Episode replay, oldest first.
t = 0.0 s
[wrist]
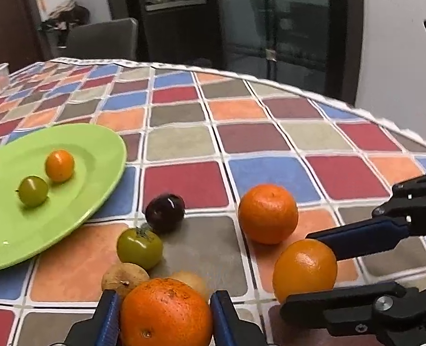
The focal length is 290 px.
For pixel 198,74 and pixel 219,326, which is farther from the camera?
That would be pixel 198,74.
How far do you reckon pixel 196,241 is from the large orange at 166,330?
They're about 9.7 centimeters apart.
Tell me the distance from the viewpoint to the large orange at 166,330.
Depth: 9.4 centimeters.
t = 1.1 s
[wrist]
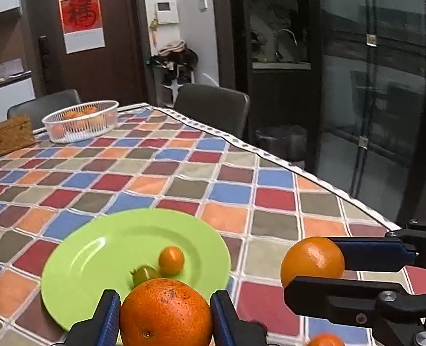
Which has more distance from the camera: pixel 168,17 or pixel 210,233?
Pixel 168,17 is more distant.
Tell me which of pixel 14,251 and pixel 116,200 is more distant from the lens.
Pixel 116,200 is further away.
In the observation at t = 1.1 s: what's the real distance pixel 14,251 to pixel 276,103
Best guess: 229.4 centimeters.
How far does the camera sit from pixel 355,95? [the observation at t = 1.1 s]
125.6 centimeters.
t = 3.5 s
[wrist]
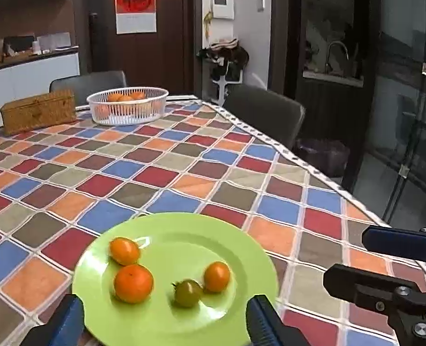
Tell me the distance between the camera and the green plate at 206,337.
Somewhere near 22.3 centimeters.
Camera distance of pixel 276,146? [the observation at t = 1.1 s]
Approximately 226.8 centimeters.
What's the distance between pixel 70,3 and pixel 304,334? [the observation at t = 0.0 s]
It's about 241.1 centimeters.
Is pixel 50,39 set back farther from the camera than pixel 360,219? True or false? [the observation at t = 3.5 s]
true
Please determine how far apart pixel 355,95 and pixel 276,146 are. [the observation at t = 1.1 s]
Around 104.6 centimeters, point to point.
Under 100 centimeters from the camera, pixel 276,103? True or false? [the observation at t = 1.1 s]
false
